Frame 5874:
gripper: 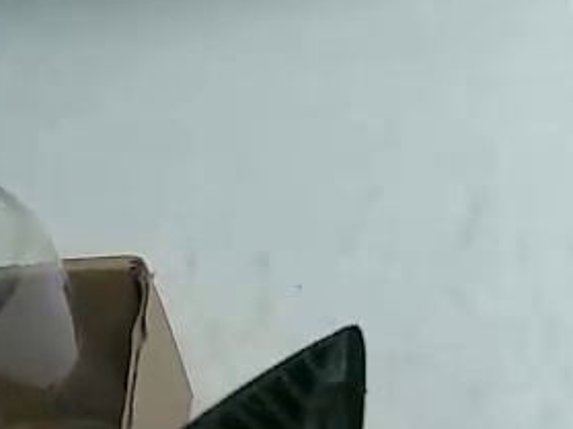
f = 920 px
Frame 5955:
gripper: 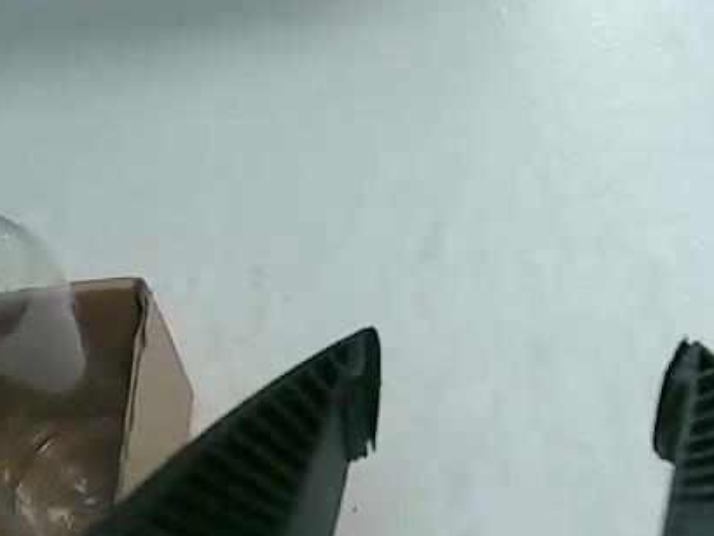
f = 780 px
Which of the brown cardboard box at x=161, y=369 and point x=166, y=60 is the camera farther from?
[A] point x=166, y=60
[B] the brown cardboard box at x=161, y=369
A
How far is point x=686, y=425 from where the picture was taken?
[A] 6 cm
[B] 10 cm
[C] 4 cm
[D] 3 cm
B
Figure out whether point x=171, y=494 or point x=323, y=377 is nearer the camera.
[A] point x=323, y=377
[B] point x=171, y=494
B
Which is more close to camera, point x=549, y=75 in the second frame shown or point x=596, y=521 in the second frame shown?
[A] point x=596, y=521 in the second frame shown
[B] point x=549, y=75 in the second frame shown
A
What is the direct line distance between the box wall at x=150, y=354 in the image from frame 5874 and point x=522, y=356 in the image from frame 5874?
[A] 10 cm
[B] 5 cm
A
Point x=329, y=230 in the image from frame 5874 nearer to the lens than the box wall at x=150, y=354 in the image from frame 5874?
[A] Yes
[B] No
B
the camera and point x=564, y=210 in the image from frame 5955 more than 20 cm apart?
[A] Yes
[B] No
A
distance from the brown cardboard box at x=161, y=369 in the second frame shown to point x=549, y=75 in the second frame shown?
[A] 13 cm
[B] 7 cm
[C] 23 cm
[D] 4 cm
C
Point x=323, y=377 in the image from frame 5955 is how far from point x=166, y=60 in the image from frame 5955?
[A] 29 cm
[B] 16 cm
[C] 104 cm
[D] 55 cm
A
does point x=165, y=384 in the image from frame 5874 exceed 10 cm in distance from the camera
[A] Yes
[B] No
A
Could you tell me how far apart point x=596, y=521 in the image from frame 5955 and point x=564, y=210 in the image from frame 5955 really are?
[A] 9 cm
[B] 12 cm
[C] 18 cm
B
